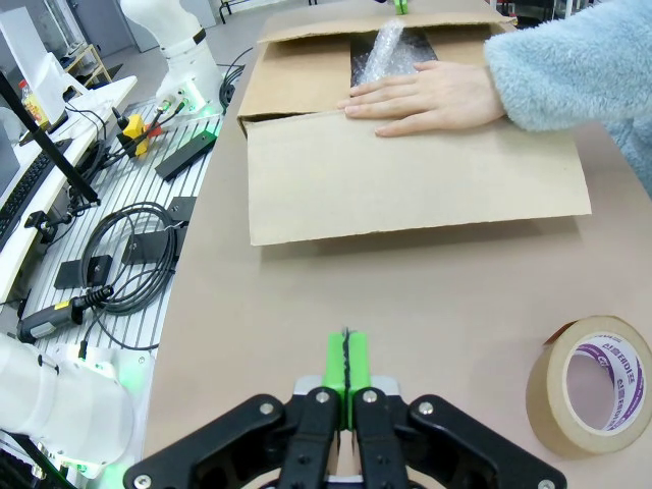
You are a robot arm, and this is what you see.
Along the viewing direction, how far away is the spot at pixel x=381, y=322? Use inches.
12.6

How far does the spot at pixel x=209, y=344 lie from the point of view of this shot? Use inches.
13.1

How far away does the spot at pixel x=615, y=330 sit from the point where this was shot? Use inches.
8.8

Give the depth of the spot at pixel x=168, y=240 relative to the camera. Use inches.
23.5

Is the camera more than 20 inches away from the spot at pixel x=72, y=140? Yes or no?
Yes

Camera-to-spot at pixel x=130, y=71 range? Use inches.
126.5

